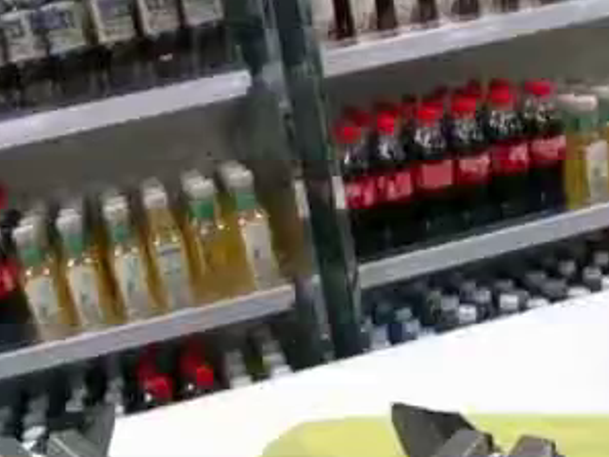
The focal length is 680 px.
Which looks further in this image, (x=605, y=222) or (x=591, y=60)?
(x=591, y=60)

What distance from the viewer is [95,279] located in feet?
3.517

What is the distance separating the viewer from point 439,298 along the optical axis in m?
1.347

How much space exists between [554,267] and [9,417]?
3.600 ft

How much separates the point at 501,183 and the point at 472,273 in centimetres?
25.3

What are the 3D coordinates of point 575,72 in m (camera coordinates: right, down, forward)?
(0.600, -0.349, 1.621)

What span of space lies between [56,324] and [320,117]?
536 millimetres

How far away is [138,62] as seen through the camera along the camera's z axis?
1102mm

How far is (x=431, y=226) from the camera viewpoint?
1.228 meters

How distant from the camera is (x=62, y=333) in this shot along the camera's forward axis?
1067 millimetres

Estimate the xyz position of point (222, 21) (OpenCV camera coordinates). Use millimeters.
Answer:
(-138, -341, 1119)

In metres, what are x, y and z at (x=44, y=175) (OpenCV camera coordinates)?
(-0.526, -0.108, 1.314)

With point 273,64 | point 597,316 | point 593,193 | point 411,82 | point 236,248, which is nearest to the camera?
point 597,316

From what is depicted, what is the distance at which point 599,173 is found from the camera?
4.211 feet

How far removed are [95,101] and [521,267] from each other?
0.922m

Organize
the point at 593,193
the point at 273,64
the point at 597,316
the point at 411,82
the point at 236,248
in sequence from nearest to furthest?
the point at 597,316
the point at 273,64
the point at 236,248
the point at 593,193
the point at 411,82

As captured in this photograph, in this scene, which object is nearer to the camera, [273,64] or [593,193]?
[273,64]

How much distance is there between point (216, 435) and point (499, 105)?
89.9 centimetres

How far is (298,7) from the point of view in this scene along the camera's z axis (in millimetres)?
1000

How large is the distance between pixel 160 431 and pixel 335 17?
832 millimetres

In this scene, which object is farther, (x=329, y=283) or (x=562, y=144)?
(x=562, y=144)

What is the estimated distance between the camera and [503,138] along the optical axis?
1.238 metres

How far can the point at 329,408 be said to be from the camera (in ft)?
1.799
